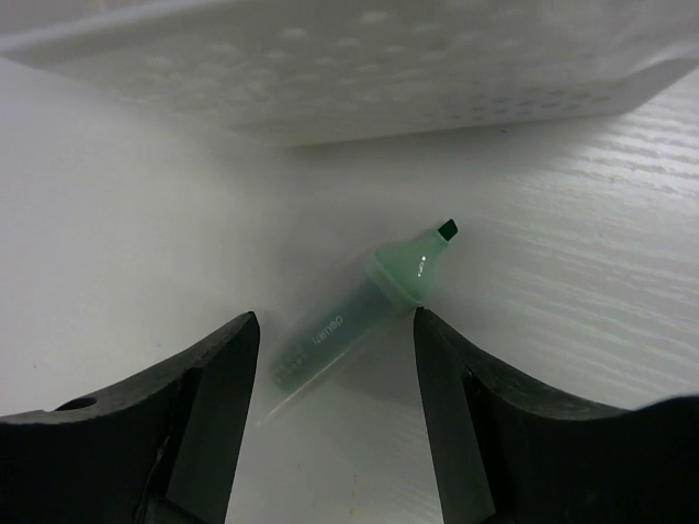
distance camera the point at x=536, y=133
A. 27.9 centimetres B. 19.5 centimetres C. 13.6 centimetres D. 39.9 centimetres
C.

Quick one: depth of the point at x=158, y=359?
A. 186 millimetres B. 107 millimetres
A.

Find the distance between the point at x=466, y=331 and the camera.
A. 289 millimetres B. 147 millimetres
B.

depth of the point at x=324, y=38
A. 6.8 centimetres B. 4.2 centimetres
A.

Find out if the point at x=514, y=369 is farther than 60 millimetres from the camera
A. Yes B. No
A.

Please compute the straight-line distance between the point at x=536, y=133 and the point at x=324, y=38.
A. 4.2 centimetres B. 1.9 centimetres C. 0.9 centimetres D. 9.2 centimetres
D.

